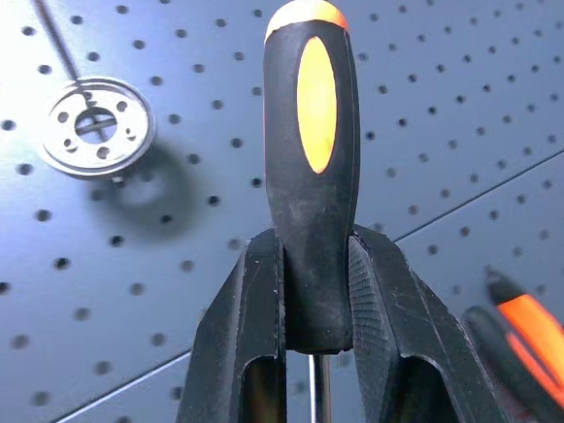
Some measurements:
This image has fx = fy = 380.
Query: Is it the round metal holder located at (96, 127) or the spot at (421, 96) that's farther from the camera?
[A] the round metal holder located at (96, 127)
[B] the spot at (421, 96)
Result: [B]
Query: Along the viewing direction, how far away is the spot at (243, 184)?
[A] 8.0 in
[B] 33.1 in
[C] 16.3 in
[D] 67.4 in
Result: [A]
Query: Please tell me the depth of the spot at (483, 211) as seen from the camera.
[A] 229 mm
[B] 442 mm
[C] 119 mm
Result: [A]
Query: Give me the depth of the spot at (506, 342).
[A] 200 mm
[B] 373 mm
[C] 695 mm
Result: [A]
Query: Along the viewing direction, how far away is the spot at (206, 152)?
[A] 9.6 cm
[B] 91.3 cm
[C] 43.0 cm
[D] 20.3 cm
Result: [D]
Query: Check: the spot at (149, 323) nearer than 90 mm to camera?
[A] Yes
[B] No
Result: [B]
